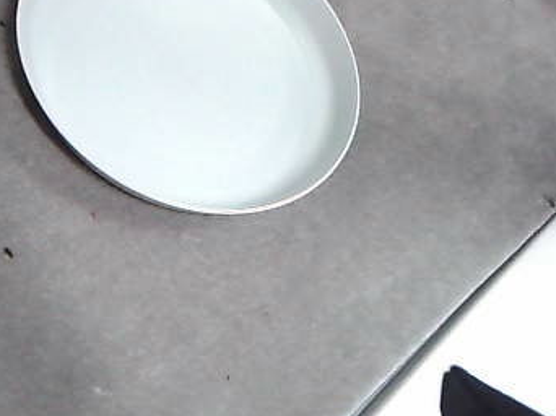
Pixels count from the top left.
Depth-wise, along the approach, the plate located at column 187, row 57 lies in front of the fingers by 29.8 cm.
